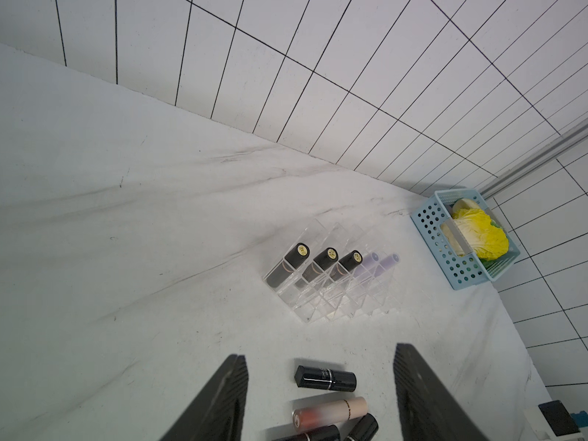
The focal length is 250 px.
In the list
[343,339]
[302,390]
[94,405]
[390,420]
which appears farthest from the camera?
[343,339]

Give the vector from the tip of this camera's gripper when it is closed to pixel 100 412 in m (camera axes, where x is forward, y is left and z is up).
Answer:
(0.107, 0.156, -0.090)

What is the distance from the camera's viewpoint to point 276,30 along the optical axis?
36.0cm

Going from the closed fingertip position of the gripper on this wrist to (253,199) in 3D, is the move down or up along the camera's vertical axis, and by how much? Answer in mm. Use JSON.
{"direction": "up", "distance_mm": 82}

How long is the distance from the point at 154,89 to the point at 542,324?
3.228ft

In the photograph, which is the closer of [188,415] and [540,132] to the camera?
[188,415]

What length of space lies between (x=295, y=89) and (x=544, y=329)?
31.82 inches

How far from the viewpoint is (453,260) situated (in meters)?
0.52

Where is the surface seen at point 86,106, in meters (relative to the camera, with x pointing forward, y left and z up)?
(0.327, 0.259, 0.134)

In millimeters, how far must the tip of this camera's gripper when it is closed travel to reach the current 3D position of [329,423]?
232

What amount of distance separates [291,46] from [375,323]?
417 mm

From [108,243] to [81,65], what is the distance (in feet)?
0.89

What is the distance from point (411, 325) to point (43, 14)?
65.4 centimetres

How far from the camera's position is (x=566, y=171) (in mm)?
600

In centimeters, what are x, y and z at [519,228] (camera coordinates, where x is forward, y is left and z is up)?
(67.2, -64.3, -2.0)

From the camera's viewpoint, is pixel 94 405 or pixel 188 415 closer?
pixel 188 415

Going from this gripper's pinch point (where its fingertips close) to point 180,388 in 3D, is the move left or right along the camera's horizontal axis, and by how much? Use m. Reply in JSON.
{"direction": "left", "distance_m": 0.108}

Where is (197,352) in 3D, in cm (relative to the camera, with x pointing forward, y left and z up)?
(25.1, 9.5, -12.3)

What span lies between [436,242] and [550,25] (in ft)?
1.30

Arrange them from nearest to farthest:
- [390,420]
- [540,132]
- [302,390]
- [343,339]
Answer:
[390,420]
[302,390]
[343,339]
[540,132]

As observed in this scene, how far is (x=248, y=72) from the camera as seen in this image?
0.40m

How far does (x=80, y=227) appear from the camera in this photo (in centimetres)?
25.8

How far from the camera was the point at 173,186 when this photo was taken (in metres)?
0.33

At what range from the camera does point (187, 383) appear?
236 millimetres

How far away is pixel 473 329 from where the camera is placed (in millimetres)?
500

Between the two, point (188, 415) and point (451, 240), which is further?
point (451, 240)

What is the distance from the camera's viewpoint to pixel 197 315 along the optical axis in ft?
0.88
